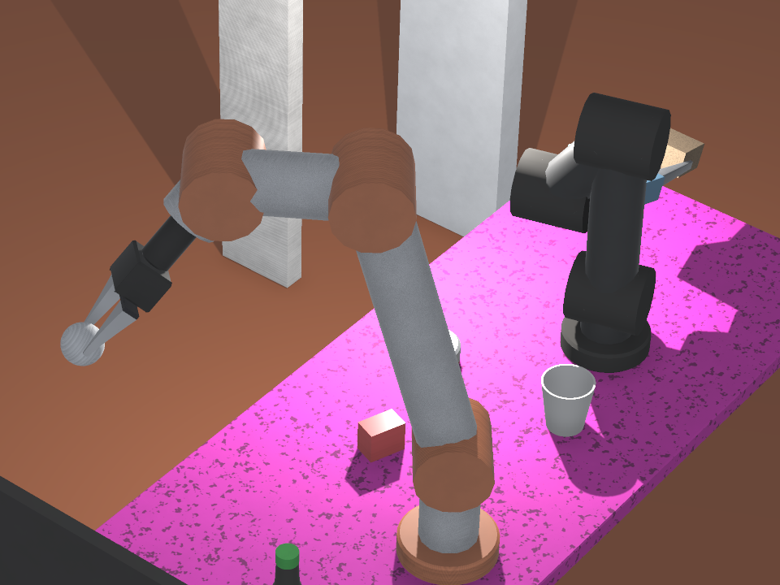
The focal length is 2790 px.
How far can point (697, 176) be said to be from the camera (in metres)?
5.613

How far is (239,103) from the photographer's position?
5.112 meters

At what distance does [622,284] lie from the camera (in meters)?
4.060

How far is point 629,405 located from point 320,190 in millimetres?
836

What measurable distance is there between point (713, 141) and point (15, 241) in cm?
144.0

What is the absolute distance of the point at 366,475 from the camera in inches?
155.17

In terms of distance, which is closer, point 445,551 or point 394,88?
point 445,551

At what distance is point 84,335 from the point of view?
3.564m

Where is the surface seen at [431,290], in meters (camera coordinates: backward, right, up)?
(-3.519, 0.052, 0.003)

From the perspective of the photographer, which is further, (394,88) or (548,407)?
(394,88)

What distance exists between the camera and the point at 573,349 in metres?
4.130

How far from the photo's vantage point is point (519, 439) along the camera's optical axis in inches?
157.90

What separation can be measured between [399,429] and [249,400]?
111.5 centimetres

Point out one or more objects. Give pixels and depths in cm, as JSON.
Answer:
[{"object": "block", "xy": [381, 435], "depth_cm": 394.3}]

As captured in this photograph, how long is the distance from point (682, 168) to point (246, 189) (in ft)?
3.322

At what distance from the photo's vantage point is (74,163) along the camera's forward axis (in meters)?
5.594

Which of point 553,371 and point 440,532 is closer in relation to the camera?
point 440,532

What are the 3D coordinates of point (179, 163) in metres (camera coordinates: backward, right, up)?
(-5.604, -0.422, 0.259)
